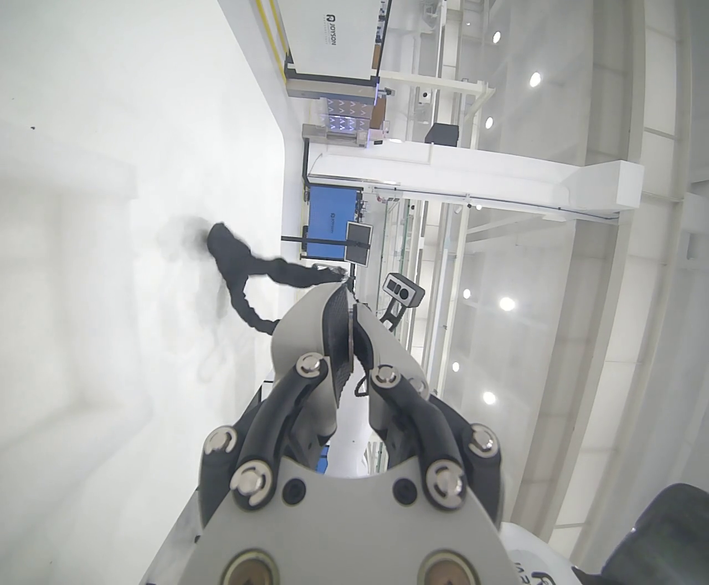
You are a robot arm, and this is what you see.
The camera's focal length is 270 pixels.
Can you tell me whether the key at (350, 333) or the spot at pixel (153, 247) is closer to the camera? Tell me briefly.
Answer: Closer: the key at (350, 333)
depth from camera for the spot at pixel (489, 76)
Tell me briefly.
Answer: Its depth is about 4.3 metres.
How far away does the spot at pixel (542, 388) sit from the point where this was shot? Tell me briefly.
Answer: Looks like 3.9 metres.
